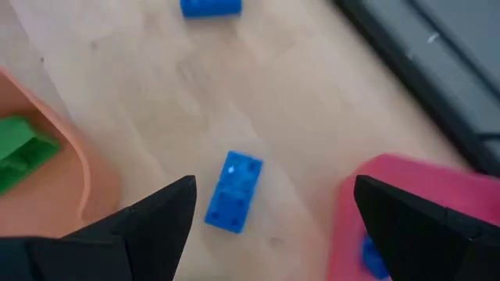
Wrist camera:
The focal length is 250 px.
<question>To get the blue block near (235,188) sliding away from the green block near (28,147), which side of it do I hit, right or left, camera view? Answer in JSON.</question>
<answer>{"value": "left"}</answer>
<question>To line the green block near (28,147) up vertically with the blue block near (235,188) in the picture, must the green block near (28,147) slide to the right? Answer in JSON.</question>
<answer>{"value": "yes"}</answer>
